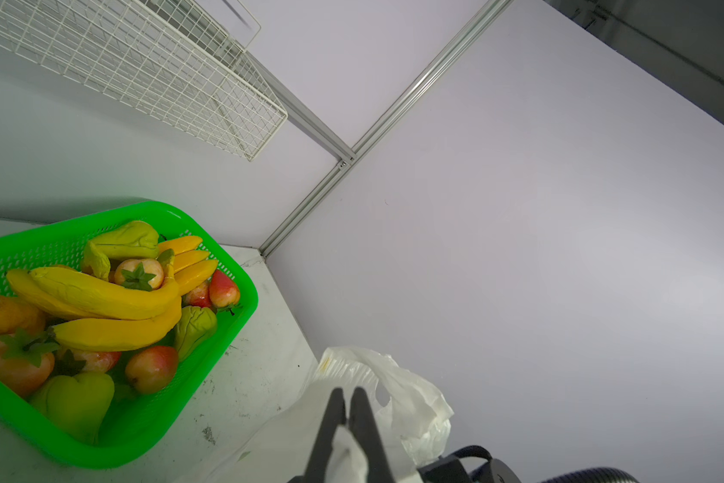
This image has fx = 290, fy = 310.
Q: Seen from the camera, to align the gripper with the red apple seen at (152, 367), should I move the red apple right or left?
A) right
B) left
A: A
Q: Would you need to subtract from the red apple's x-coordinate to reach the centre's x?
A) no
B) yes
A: A
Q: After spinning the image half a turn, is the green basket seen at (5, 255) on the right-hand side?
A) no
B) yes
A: B
